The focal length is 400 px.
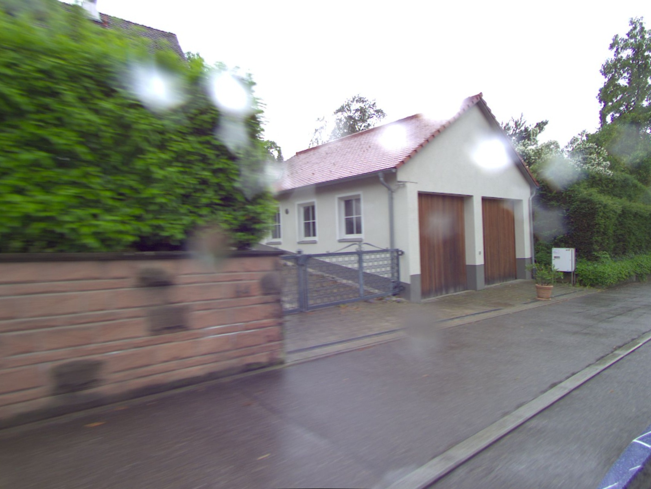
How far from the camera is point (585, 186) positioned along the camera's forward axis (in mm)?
16709

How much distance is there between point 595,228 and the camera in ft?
46.9

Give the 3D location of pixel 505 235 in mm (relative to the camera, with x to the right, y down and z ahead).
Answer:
(6250, -308, 14034)

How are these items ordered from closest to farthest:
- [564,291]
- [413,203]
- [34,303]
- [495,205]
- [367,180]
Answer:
1. [34,303]
2. [413,203]
3. [367,180]
4. [564,291]
5. [495,205]

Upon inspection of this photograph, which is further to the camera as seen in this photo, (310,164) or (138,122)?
(310,164)

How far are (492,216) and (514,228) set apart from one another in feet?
4.98

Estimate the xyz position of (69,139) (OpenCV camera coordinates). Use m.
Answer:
(-2.28, -0.90, 3.58)

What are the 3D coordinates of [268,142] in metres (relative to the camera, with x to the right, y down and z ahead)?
(-0.77, -1.31, 5.39)

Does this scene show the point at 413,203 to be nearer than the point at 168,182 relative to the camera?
No

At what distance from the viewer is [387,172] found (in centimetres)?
1001

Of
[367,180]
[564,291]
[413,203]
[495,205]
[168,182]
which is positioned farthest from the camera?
[495,205]

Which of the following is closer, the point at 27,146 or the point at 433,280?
the point at 27,146

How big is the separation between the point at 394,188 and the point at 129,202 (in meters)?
6.99

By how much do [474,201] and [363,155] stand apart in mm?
3611

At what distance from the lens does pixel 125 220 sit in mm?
3879

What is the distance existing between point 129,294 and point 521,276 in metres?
14.0

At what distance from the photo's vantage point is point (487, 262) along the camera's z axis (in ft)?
43.3

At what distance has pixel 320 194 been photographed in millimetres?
11963

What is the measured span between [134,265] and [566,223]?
16.1 m

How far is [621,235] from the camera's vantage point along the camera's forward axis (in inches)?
638

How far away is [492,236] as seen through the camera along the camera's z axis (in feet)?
44.2

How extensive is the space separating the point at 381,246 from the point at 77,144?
7714 mm

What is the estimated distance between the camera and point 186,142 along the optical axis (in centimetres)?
436
